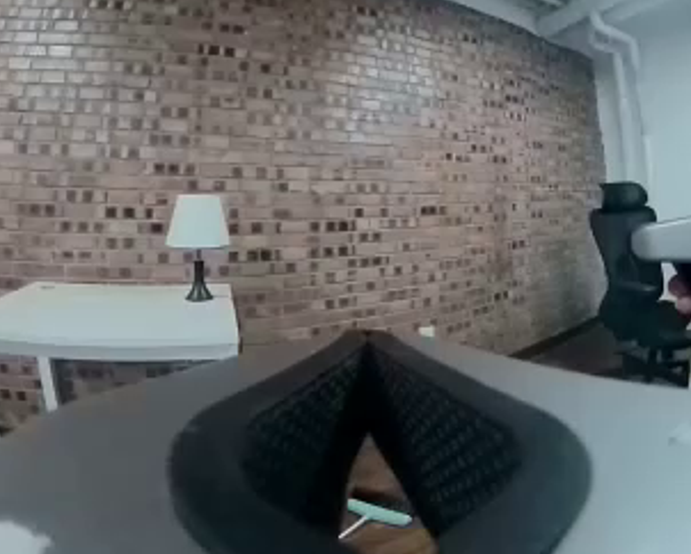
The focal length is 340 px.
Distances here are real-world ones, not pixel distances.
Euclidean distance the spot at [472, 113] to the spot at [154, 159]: 171 cm
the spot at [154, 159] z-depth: 125 cm
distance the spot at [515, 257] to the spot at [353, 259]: 113 cm
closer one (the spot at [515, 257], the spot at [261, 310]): The spot at [261, 310]
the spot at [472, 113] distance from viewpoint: 179 cm
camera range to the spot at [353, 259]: 166 cm
